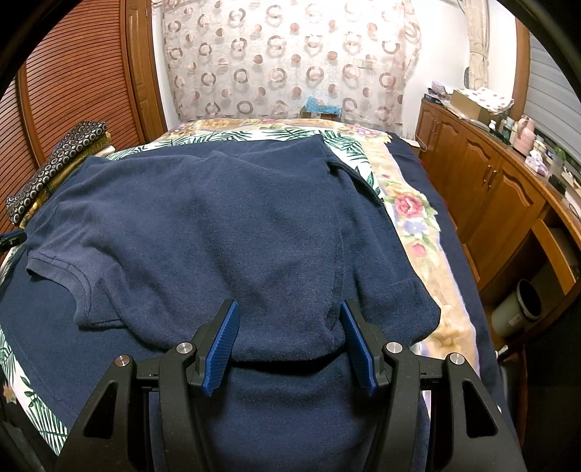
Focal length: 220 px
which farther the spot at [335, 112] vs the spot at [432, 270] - The spot at [335, 112].
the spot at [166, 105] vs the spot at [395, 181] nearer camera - The spot at [395, 181].
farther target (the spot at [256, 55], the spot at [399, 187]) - The spot at [256, 55].
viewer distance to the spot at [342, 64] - 1.4 m.
